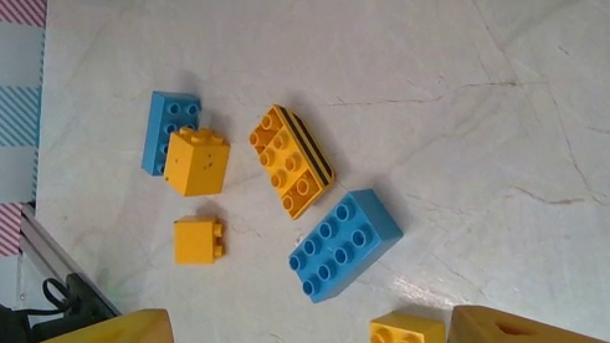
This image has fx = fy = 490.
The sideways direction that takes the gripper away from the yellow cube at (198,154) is right.
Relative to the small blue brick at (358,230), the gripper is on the left.
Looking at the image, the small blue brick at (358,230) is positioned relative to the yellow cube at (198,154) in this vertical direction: down.
